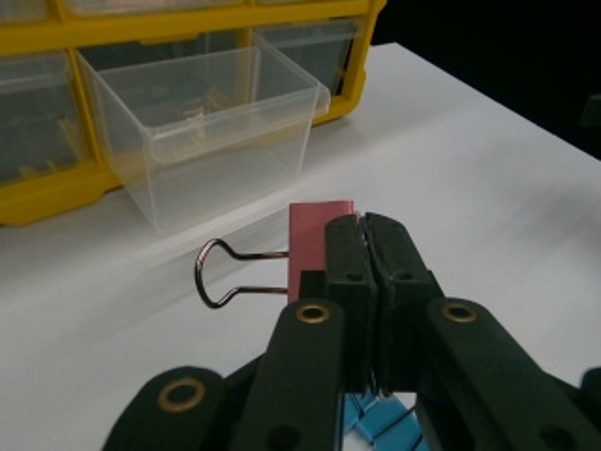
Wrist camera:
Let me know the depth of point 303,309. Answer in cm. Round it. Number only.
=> 7
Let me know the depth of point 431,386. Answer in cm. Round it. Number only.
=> 7
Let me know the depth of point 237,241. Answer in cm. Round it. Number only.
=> 30
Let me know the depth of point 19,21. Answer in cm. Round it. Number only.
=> 21
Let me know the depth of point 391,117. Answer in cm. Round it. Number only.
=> 45
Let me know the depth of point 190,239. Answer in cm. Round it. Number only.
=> 29
